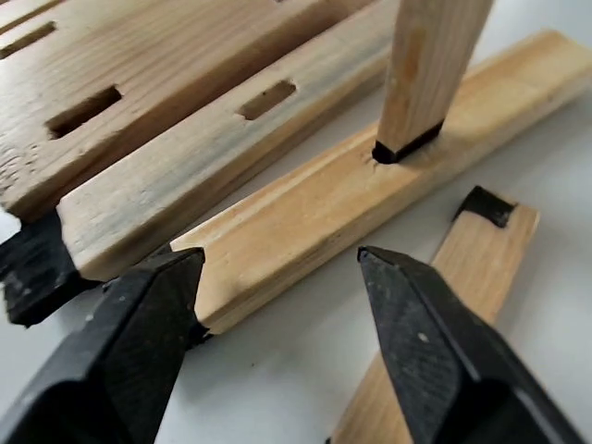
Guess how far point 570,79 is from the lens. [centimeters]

13.9 centimeters

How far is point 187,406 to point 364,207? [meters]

0.110 meters

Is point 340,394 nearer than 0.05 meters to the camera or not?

No

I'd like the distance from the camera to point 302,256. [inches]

4.5 inches

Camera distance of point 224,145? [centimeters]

13.5 centimeters

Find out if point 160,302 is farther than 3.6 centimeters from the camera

Yes

